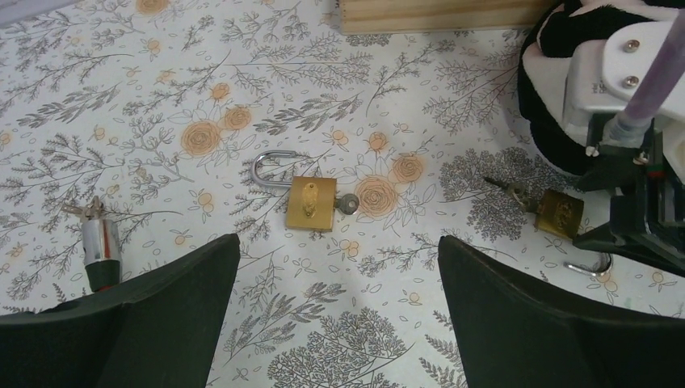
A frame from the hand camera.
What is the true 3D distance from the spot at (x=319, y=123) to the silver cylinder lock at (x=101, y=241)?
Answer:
21.8 cm
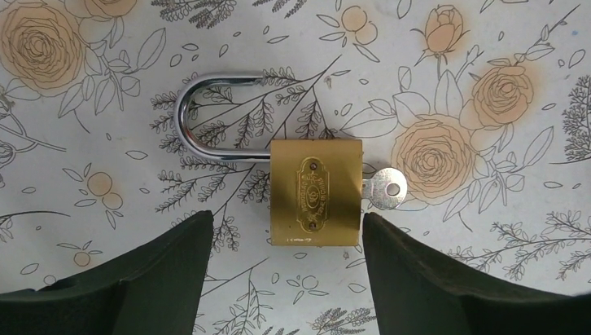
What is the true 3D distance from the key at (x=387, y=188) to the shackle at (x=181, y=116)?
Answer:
10.0 cm
